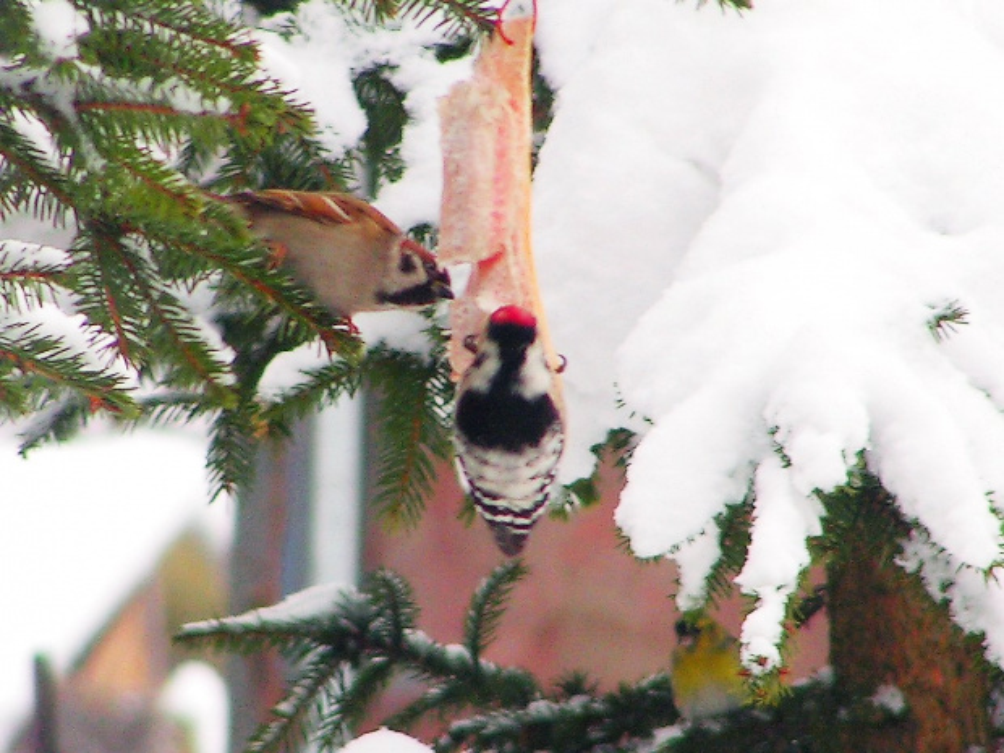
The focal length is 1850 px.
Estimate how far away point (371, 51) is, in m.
1.18
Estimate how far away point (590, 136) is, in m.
1.07
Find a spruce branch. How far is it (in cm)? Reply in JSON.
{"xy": [408, 429], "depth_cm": 105.5}
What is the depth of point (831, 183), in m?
0.97
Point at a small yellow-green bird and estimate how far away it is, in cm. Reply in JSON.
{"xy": [706, 671], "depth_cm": 119.0}
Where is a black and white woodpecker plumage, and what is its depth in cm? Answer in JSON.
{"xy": [507, 426], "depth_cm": 94.8}
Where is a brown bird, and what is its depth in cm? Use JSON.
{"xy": [344, 250], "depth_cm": 112.7}
